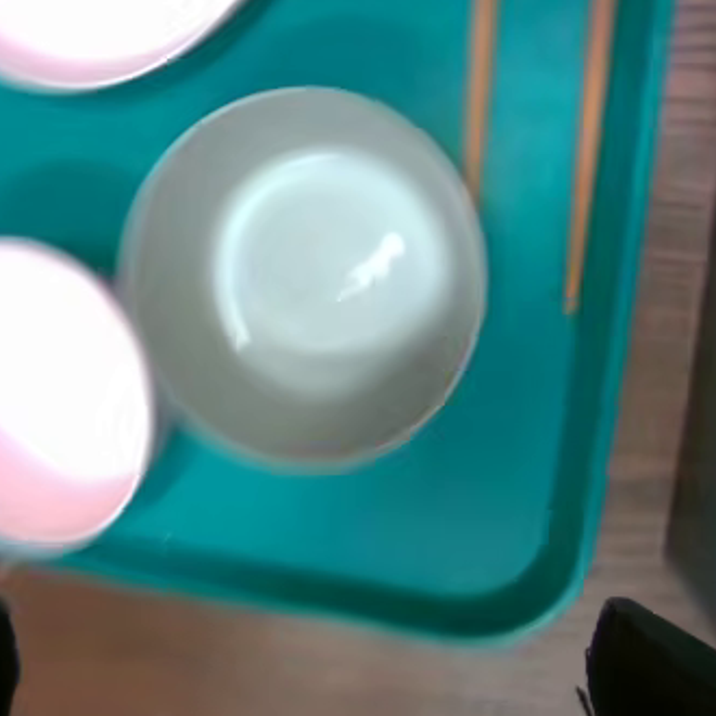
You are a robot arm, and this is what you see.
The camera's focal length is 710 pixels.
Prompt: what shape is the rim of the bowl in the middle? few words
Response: Round, roughly circular

Prompt: The teal tray at (482, 530): left or right of the hand?
Response: Right!

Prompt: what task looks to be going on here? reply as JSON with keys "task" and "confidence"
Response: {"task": "handling or arranging tableware on a tray", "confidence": "medium"}

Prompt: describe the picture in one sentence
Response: A slightly blurry top-down view of a teal tray on a wooden surface, holding a pale empty bowl, two pinkish-white dishes that are partly out of frame, and a pair of thin orange-brown sticks that look like chopsticks.

